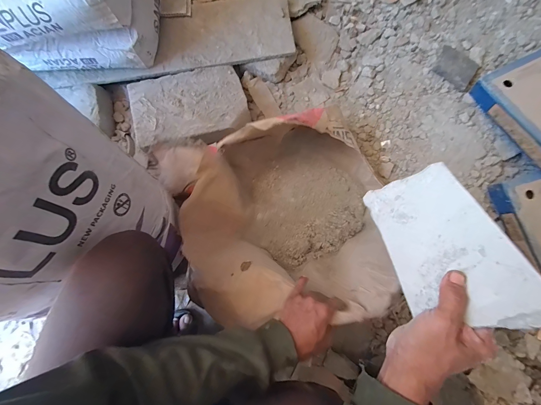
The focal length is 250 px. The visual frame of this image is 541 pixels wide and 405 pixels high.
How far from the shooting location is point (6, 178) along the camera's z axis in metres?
0.25

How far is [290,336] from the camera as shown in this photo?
34.8 centimetres

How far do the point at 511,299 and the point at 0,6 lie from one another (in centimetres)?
92.8

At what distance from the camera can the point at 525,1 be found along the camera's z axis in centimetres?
79.8

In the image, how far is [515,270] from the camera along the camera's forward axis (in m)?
0.24

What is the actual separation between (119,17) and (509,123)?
0.97 metres

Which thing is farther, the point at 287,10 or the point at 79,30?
the point at 287,10

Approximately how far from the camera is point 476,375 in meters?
0.62

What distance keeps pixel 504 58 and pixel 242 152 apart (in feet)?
2.76

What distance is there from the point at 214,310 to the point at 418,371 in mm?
343

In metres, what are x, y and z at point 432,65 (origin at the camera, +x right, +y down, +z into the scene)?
(0.483, -0.412, 0.748)

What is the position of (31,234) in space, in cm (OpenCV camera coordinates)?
(-27.8, 3.7, 29.1)

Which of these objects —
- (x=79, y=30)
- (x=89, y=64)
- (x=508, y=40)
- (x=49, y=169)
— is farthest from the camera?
(x=508, y=40)

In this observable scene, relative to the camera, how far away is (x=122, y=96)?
795 millimetres

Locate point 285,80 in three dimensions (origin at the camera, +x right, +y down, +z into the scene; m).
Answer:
(0.049, -0.388, 0.797)

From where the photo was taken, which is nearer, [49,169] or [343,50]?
[49,169]

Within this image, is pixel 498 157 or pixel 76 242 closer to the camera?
pixel 76 242

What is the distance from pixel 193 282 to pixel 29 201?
11.65 inches

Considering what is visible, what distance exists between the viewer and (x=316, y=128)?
0.58 metres

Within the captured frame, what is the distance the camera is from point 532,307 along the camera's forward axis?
0.22 meters

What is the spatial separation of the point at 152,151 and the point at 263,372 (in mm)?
514

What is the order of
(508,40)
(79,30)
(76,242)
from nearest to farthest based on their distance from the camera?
1. (76,242)
2. (79,30)
3. (508,40)

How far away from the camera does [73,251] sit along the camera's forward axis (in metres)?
0.35
